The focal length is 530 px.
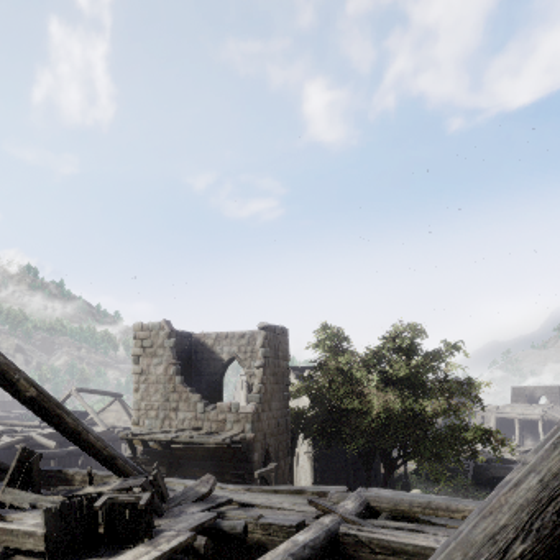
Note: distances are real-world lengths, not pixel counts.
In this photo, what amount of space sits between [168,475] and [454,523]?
16664 mm

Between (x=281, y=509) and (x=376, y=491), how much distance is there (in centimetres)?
184

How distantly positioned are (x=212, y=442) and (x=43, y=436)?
1731cm

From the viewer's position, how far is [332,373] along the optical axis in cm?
2851

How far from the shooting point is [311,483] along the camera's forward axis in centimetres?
3469

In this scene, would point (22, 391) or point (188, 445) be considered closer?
point (22, 391)

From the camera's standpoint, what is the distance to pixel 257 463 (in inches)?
867

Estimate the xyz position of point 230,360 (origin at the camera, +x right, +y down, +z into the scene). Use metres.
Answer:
(-2.83, 4.62, 28.58)

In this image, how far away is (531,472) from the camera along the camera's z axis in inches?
122

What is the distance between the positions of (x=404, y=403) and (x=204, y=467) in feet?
36.0

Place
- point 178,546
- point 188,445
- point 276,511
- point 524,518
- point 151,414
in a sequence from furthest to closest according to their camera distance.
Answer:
point 151,414, point 188,445, point 276,511, point 178,546, point 524,518

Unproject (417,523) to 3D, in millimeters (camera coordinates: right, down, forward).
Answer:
(2177, 3959, 8403)

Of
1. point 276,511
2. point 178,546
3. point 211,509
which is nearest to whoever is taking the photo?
point 178,546

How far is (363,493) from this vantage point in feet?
29.2

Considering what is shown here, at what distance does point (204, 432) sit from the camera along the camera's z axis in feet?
70.8

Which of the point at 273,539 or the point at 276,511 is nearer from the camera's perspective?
the point at 273,539

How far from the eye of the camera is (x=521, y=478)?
10.1 feet

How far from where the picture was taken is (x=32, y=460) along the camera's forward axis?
289 inches

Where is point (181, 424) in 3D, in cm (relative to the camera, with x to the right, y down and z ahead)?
(-450, 665, 2272)

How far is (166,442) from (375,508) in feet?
46.9

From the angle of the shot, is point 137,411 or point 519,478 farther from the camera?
point 137,411

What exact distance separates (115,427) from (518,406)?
4698 cm

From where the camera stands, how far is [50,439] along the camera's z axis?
3157 centimetres
